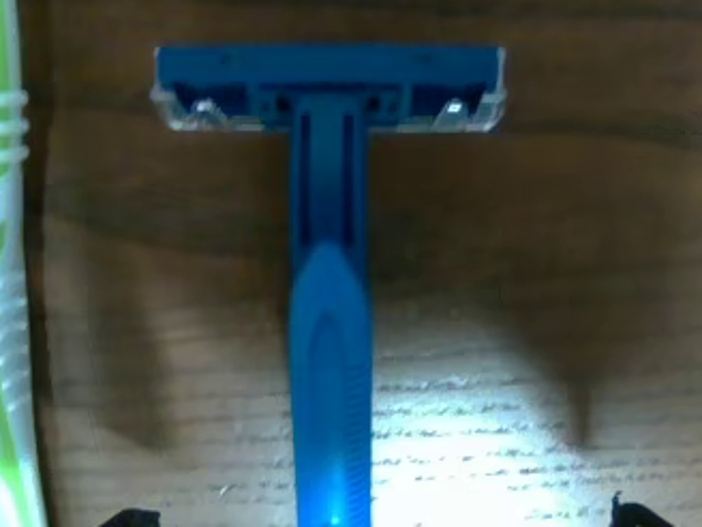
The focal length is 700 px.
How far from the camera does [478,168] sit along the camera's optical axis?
9.5cm

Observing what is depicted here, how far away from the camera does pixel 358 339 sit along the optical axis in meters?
0.08

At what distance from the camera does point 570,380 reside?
103 millimetres

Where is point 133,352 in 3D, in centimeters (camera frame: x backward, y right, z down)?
(-10.4, -3.2, 1.3)

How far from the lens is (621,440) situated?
0.10 metres

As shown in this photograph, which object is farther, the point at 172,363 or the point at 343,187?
the point at 172,363

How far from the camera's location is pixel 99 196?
98 millimetres

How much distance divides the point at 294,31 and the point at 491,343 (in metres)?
0.05

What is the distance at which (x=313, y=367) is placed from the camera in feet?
0.27

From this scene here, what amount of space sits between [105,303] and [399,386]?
45mm

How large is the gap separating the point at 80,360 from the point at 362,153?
55mm

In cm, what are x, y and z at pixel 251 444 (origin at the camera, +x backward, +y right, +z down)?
(-10.7, -1.5, 2.8)

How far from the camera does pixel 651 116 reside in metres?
0.09

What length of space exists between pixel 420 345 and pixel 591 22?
0.05 m

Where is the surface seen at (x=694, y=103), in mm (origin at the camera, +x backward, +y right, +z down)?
(-92, 46, -21)

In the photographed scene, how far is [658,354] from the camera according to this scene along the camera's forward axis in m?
0.10

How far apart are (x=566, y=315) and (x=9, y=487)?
0.08 metres

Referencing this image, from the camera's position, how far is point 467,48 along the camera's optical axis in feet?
0.27

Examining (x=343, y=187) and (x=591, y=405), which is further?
(x=591, y=405)
